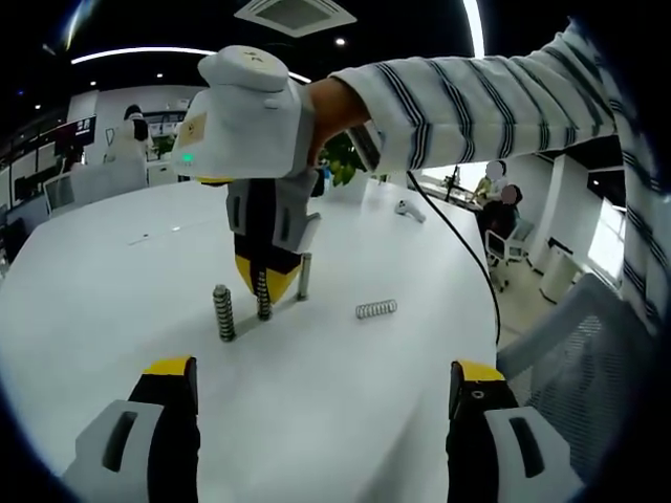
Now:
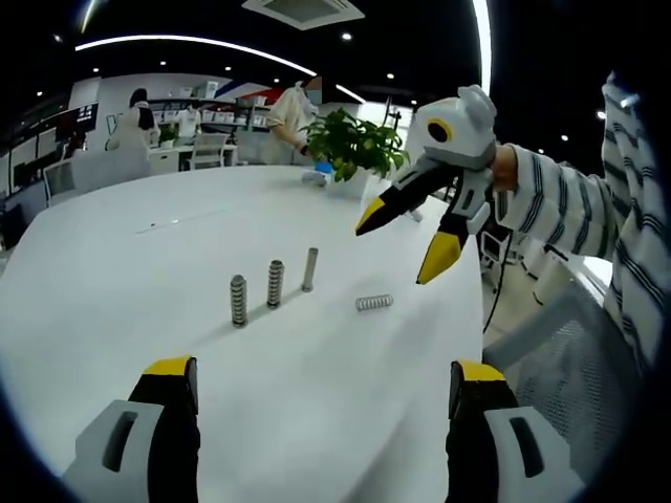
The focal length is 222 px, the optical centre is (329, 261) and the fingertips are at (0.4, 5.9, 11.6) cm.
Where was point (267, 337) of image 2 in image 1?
[261, 348]
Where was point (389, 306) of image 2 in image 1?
[392, 313]
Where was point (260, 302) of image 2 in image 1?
[250, 313]
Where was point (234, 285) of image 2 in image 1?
[217, 296]
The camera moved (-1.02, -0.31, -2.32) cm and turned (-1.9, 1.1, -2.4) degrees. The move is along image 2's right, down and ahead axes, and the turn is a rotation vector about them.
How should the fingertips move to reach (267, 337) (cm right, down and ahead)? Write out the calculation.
Same point in image 1: (261, 348)
Lens distortion: too large to triangulate
Depth by eye ≈ 20.8 cm
Right of the camera ≈ -6.2 cm
Down from the camera ≈ 7.7 cm
From the fingertips = (right, down, depth) − fingertips = (-6.2, 7.7, 20.8) − (0.4, 5.9, 11.6) = (-6.6, 1.8, 9.2) cm
Would the fingertips close on that exact spot? no
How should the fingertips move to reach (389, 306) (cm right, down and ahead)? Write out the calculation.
Same point in image 1: (392, 313)
Lens distortion: small
Corrected for the turn = (392, 313) rotated by (1.9, -1.1, 2.4) degrees = (385, 308)
Shift in x = 385 − 389 = -4 px, too small to triangulate
Depth by eye ≈ 29.4 cm
Right of the camera ≈ 8.2 cm
Down from the camera ≈ 6.3 cm
From the fingertips = (right, down, depth) − fingertips = (8.2, 6.3, 29.4) − (0.4, 5.9, 11.6) = (7.8, 0.4, 17.8) cm
Would the fingertips close on that exact spot? no
